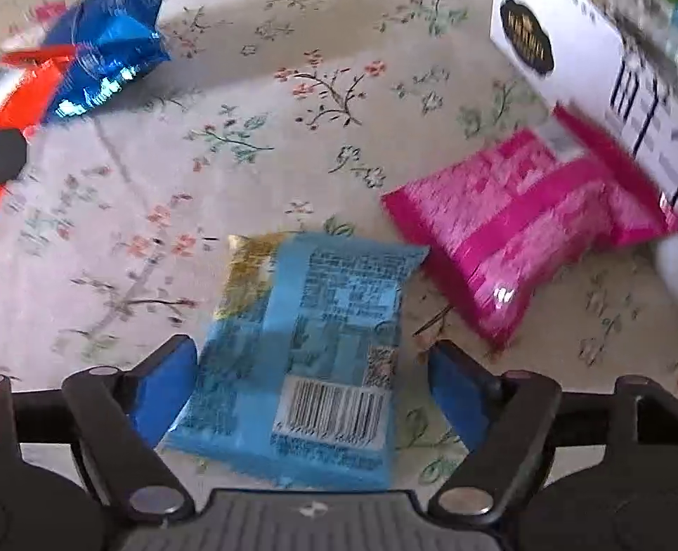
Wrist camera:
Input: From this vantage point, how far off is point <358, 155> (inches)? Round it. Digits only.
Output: 8
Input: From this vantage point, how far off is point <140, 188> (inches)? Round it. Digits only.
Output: 8
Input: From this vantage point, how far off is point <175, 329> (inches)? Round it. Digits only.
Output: 7
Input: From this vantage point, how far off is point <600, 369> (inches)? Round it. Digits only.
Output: 6
